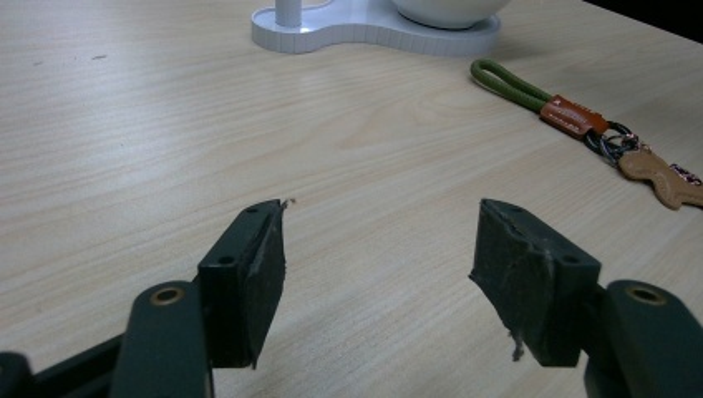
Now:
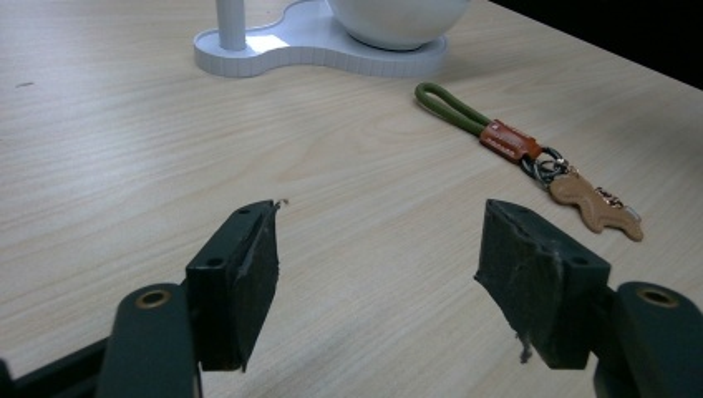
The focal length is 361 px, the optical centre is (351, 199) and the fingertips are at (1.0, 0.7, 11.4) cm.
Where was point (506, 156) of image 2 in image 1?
[569, 131]
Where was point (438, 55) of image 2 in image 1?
[492, 34]
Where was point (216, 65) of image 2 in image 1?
[273, 40]
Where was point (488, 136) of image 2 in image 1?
[549, 112]
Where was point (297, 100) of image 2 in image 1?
[353, 74]
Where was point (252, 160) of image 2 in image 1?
[313, 128]
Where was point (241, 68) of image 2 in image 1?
[297, 44]
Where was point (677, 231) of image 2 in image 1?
out of view
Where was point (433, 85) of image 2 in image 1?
[489, 62]
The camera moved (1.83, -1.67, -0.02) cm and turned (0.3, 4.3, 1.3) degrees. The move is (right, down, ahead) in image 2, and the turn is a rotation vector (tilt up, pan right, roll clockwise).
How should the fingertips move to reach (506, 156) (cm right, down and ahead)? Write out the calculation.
In image 1: (569, 131)
Lens distortion: small
Corrected for the turn = (569, 131) rotated by (-0.3, -4.3, -1.3) degrees = (532, 131)
Disparity in x = 532 - 506 = 26 px
Pixels from centre = 532 - 351 = 181 px
Depth = (focal length * move right - pixels from centre * move ahead) / disparity = (361 * 1.83 - 181 * (-0.02)) / 26 = (660.63 - (-3.62)) / 26 = 664.25 / 26 = 25.5 cm
Right of the camera = (x - centre x) * depth / focal length = (506 - 351) * 25.5 / 361 = 10.9 cm
Down from the camera = (y - centre y) * depth / focal length = (156 - 199) * 25.5 / 361 = -3.0 cm
Offset = (right, down, depth) - fingertips = (10.9, -3.0, 25.5) - (1.0, 0.7, 11.4) = (9.9, -3.7, 14.1) cm
Is that point where the fingertips would close? no
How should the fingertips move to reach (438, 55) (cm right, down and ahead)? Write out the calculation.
In image 1: (492, 34)
Lens distortion: small
Corrected for the turn = (492, 34) rotated by (-0.3, -4.3, -1.3) degrees = (458, 38)
Disparity in x = 458 - 438 = 20 px
Pixels from centre = 458 - 351 = 107 px
Depth = (focal length * move right - pixels from centre * move ahead) / disparity = (361 * 1.83 - 107 * (-0.02)) / 20 = (660.63 - (-2.14)) / 20 = 662.77 / 20 = 33.1 cm
Right of the camera = (x - centre x) * depth / focal length = (438 - 351) * 33.1 / 361 = 8.0 cm
Down from the camera = (y - centre y) * depth / focal length = (55 - 199) * 33.1 / 361 = -13.2 cm
Offset = (right, down, depth) - fingertips = (8.0, -13.2, 33.1) - (1.0, 0.7, 11.4) = (7.0, -13.9, 21.7) cm
Is that point where the fingertips would close? no
